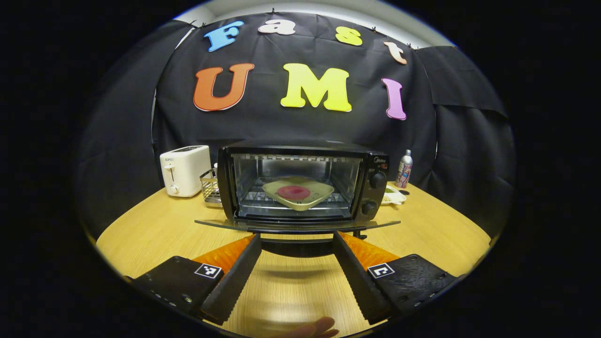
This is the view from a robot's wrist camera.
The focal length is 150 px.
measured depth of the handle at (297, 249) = 0.14 m
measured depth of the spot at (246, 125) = 0.57 m
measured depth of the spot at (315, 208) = 0.31 m
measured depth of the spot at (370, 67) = 0.56 m
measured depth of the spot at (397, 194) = 0.44 m
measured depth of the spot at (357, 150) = 0.26 m
